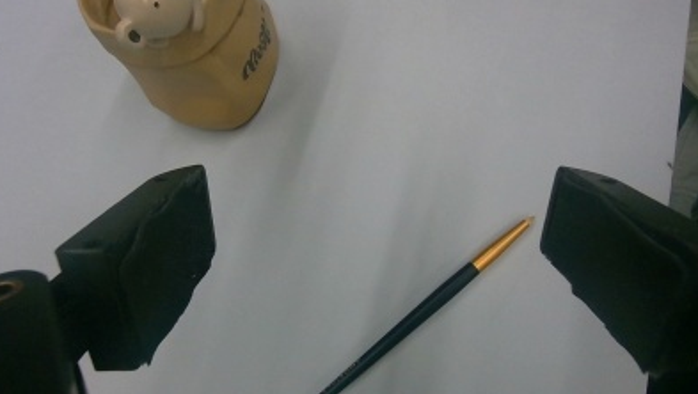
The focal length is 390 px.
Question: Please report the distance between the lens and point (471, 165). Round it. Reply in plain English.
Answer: 8 inches.

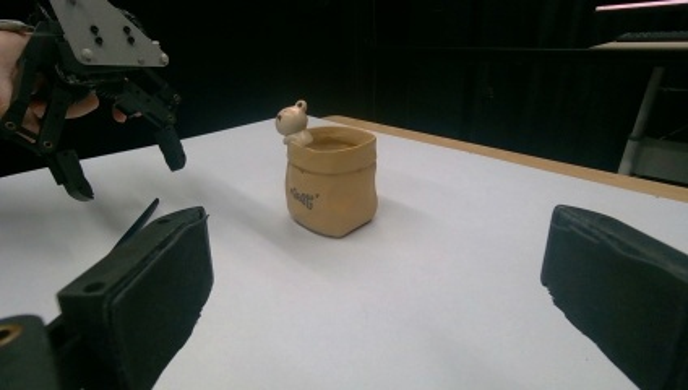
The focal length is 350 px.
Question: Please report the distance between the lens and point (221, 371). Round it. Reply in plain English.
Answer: 7 inches.

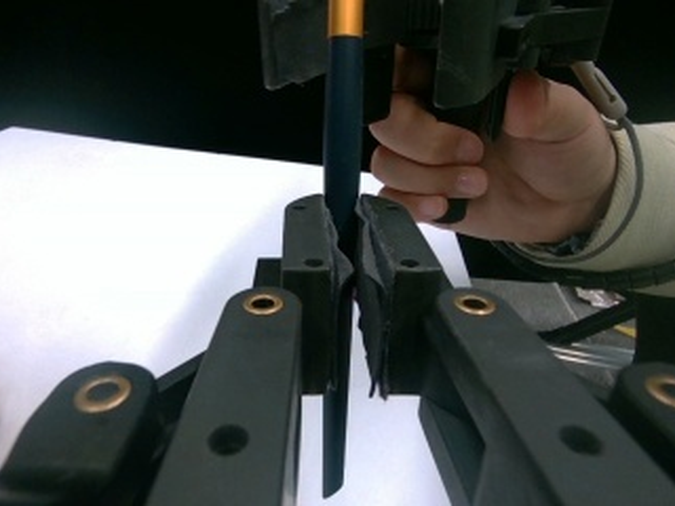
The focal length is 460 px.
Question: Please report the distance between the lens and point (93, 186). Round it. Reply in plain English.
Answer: 16 inches.

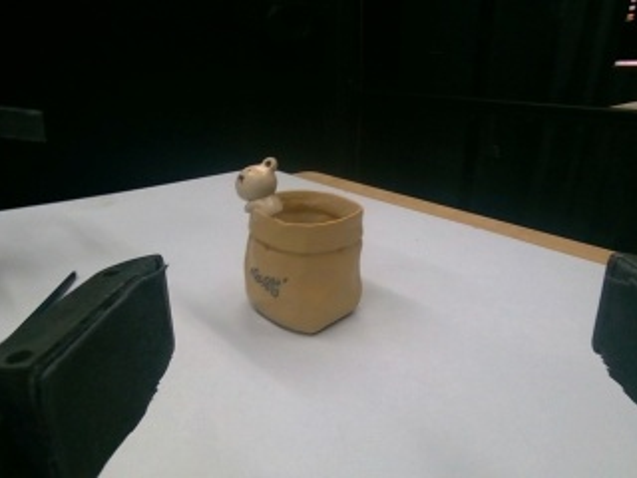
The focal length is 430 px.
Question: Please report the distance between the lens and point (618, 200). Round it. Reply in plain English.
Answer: 70 inches.

